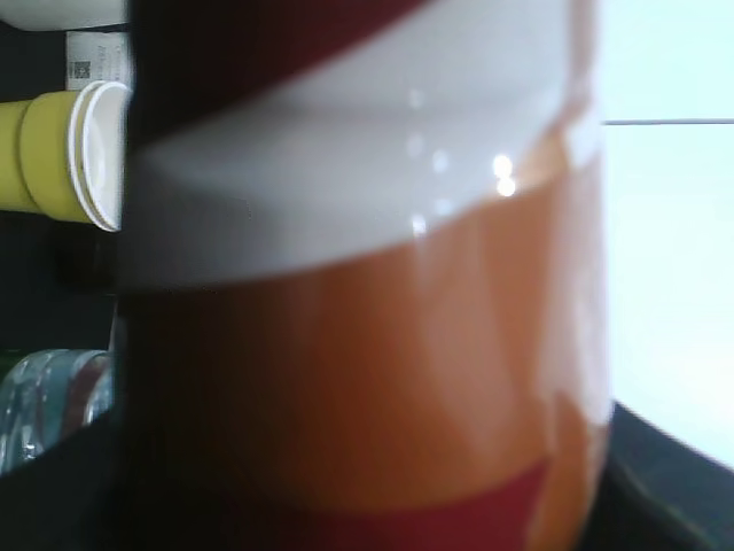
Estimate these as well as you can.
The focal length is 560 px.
i need the depth for point (710, 239)

It's about 0.404 m away.

Find the distance between point (672, 177) and the camera.

The depth is 0.398 m.

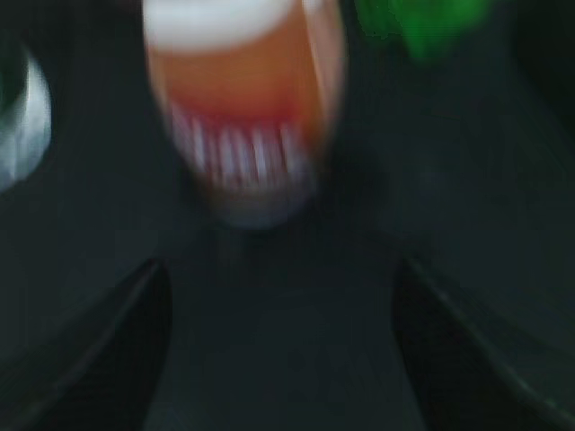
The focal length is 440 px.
i need the depth for point (181, 232)

It's about 0.236 m away.

Find the distance between point (340, 349) and the camera.

The depth is 0.213 m.

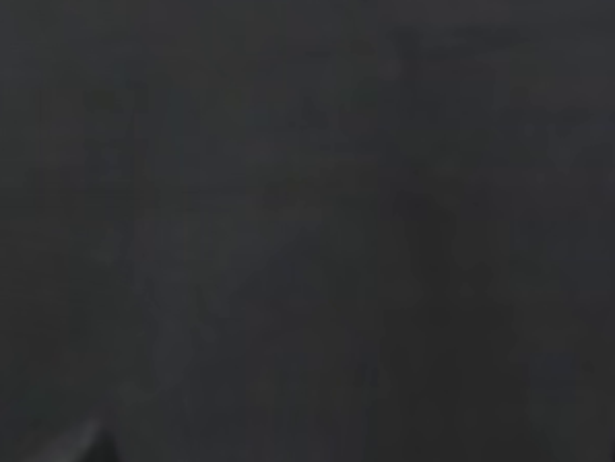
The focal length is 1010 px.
i need the depth for point (537, 151)

It's about 0.331 m away.

Find the distance between point (457, 23) and the camera.

The depth is 0.377 m.

